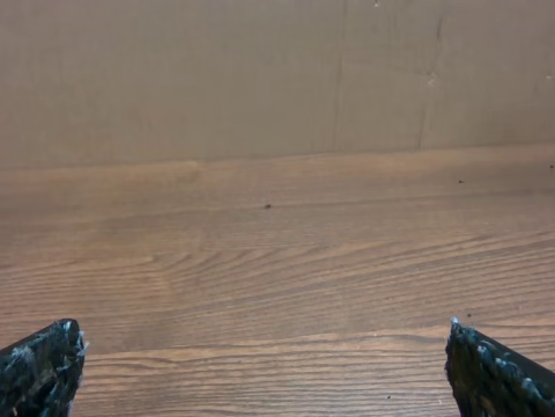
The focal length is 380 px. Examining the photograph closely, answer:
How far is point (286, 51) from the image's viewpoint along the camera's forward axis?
0.553 metres

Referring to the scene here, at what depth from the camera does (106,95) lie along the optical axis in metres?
0.559

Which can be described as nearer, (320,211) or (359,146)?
(320,211)

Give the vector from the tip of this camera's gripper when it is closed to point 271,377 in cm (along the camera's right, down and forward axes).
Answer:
(-0.2, 8.9, 17.8)

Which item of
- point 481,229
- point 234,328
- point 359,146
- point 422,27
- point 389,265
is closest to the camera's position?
point 234,328

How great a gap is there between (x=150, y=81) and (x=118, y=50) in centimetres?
5.9

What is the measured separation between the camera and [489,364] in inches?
3.10

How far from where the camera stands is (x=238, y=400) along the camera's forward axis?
0.258m

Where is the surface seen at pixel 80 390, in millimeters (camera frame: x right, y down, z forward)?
(-141, 130, 264)

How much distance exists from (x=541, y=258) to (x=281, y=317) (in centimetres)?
27.7

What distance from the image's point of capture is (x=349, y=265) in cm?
38.0

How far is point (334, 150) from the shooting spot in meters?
0.634

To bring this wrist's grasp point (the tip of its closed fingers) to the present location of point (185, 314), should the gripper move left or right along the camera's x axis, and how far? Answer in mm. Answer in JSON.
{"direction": "left", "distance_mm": 78}

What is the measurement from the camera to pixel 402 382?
0.268 m

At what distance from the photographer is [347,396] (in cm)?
25.9

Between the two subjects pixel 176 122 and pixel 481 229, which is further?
pixel 176 122

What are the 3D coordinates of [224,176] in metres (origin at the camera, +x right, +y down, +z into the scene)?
(-0.079, -0.047, 0.560)

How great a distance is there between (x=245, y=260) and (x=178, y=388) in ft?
0.492

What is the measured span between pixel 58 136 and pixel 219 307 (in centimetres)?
43.2

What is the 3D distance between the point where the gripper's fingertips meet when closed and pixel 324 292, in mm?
260

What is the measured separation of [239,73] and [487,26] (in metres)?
0.376

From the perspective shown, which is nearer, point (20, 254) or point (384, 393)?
point (384, 393)

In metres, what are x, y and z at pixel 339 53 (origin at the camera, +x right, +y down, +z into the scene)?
(0.092, -0.230, 0.561)

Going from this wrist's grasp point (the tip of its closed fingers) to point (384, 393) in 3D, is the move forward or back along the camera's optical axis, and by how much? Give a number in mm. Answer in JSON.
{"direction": "forward", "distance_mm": 166}

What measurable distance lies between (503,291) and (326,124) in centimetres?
36.4

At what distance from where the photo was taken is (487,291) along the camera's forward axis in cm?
34.6

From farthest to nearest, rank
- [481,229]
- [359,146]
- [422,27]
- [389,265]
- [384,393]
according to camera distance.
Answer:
[359,146] → [422,27] → [481,229] → [389,265] → [384,393]
